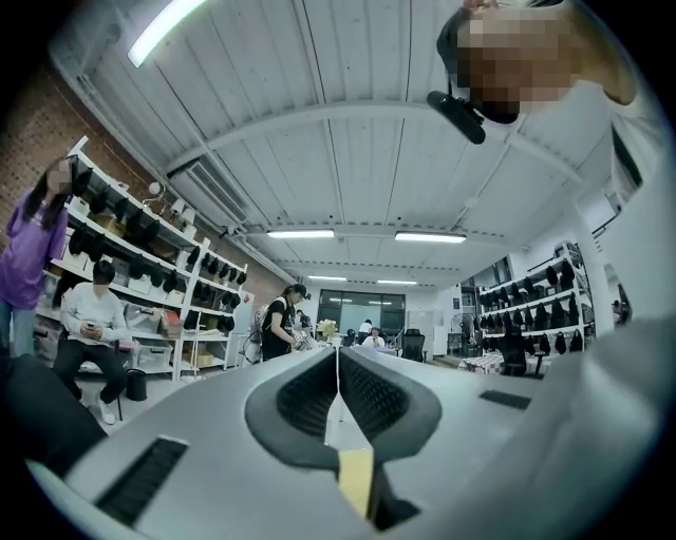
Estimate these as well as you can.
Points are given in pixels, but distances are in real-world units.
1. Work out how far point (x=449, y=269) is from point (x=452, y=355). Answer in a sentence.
Measured in 3D, the distance from point (x=449, y=269) to point (x=452, y=355) is 3091 millimetres.
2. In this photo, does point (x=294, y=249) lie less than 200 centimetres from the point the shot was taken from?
No
